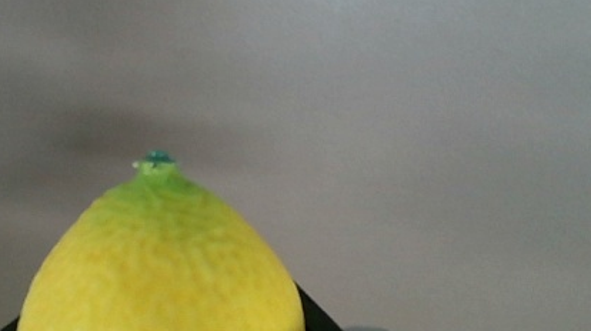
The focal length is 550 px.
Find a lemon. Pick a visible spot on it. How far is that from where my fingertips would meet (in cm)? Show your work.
Where the fingertips would meet: pixel (181, 286), depth ~ 16.4 cm
Lemon: pixel (162, 314), depth ~ 9.3 cm
Forward = object depth - fingertip depth = 9.3 - 16.4 = -7.1 cm
Right of the fingertips ~ 0.1 cm
Down from the fingertips ~ -2.1 cm
Distance = sqrt(forward**2 + right**2 + down**2) = sqrt((-7.1)**2 + 0.1**2 + (-2.1)**2) = 7.4 cm
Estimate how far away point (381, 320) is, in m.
0.371
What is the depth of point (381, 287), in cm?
36.6
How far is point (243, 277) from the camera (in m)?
0.102
